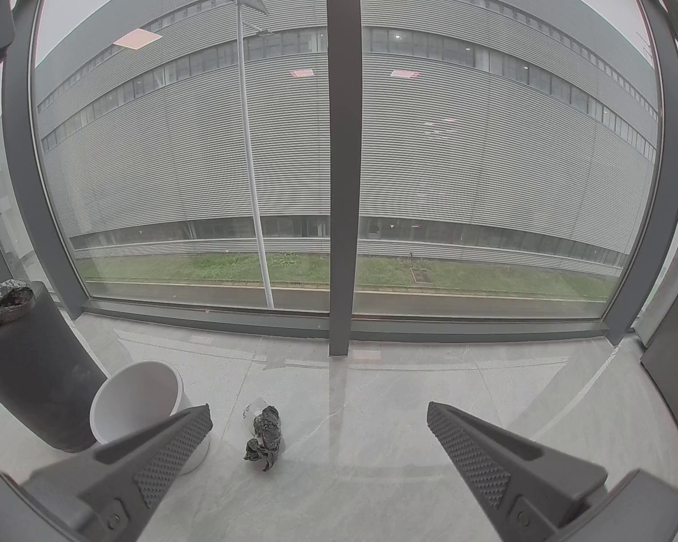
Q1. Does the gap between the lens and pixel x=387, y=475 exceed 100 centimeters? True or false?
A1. False.

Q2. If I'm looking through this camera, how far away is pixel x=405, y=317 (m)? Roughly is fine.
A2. Roughly 0.86 meters.

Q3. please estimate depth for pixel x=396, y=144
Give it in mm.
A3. Roughly 582 millimeters.

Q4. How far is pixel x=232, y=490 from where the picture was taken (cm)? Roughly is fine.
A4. Roughly 36 centimeters.

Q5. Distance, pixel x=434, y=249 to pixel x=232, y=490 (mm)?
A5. Roughly 874 millimeters.

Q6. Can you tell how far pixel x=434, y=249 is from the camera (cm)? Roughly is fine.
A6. Roughly 73 centimeters.

